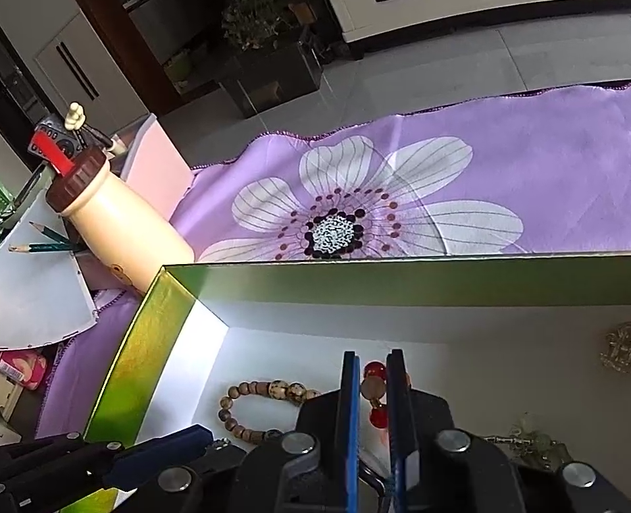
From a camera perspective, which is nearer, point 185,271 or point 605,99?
point 185,271

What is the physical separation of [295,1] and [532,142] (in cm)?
164.0

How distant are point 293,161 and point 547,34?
4.574 feet

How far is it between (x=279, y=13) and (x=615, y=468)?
6.187 feet

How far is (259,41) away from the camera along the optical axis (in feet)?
5.412

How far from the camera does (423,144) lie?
32.1cm

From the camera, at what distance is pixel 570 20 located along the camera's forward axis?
1.187m

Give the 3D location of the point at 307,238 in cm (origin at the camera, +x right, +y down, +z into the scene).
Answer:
(-0.6, -1.4, 30.6)

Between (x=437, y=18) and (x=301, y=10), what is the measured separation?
587 millimetres

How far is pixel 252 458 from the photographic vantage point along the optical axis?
0.075 meters

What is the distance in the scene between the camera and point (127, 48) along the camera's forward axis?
2.125 m

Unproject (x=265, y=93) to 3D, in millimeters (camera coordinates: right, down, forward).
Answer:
(-228, -688, 1620)

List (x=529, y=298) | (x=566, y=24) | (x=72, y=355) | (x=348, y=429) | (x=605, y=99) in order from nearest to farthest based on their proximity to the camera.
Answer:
(x=348, y=429)
(x=529, y=298)
(x=605, y=99)
(x=72, y=355)
(x=566, y=24)

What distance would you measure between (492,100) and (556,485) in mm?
341

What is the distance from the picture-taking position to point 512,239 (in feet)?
0.737

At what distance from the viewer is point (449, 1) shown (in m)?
1.299

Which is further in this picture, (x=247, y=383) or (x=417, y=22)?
(x=417, y=22)

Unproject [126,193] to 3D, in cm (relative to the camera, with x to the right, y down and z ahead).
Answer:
(-15.8, -5.1, 30.6)

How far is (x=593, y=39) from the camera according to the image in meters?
1.054

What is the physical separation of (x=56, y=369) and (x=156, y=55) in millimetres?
2905

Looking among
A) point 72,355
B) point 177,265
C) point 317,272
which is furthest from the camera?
point 72,355

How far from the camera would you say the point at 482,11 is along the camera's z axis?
1.312m

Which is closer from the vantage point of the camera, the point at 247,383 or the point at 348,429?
the point at 348,429
